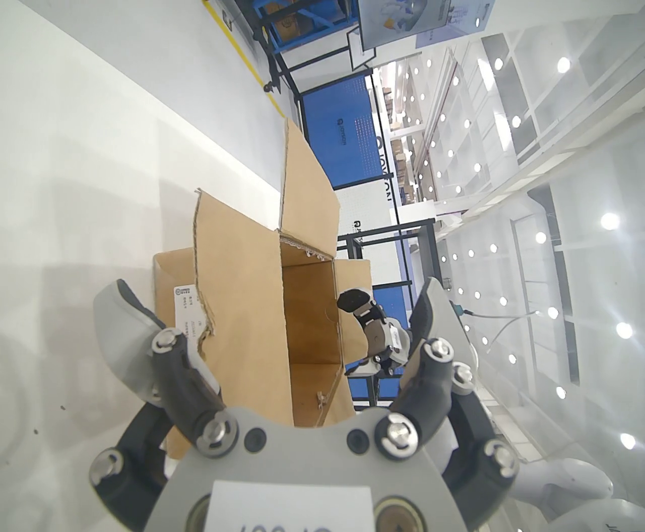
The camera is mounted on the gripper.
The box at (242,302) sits 153mm from the camera.
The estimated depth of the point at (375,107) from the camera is 3137mm.
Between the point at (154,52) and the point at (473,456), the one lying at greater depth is the point at (154,52).
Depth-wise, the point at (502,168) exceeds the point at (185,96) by 2970mm.
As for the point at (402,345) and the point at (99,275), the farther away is the point at (402,345).
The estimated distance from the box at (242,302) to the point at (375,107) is 3817mm.
